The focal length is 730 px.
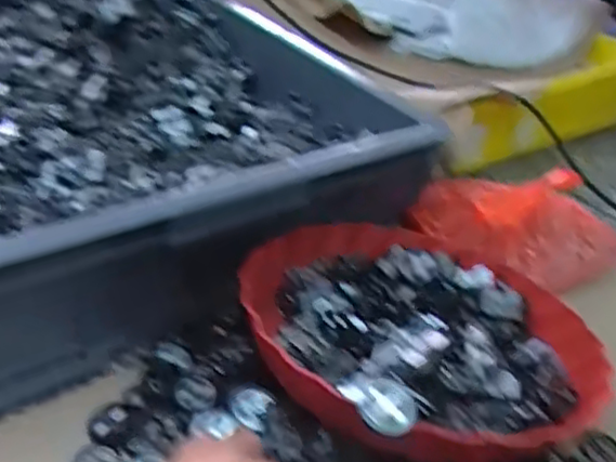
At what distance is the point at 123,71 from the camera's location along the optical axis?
2.543 ft

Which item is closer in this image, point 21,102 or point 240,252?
point 240,252

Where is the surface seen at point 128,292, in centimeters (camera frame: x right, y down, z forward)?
(-11.7, 4.0, 48.2)

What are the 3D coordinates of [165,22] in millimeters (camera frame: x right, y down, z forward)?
(-157, -229, 799)

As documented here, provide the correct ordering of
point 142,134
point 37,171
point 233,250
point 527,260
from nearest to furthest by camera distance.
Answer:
point 233,250, point 527,260, point 37,171, point 142,134

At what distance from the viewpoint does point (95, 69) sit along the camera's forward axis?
74.4 centimetres

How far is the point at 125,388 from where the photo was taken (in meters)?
0.50

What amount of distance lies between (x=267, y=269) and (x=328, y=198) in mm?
70

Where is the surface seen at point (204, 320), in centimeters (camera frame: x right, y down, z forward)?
(-7.8, 6.8, 55.8)

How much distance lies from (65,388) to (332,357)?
0.604 feet

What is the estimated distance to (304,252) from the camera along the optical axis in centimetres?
55.9

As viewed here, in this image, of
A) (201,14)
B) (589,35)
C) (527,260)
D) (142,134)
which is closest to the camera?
(527,260)

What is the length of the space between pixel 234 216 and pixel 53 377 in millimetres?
157

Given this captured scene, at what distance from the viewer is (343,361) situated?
450 mm

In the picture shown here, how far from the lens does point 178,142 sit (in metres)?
0.76

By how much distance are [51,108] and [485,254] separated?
42.0 centimetres

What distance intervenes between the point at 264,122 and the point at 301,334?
0.33 meters

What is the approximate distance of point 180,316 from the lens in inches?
21.26

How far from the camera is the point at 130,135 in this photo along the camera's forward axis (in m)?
0.73

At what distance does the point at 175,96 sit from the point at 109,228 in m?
0.36

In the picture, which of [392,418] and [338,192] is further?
[338,192]

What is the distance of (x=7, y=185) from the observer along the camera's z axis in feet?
2.05

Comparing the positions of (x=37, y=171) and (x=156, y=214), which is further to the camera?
(x=37, y=171)
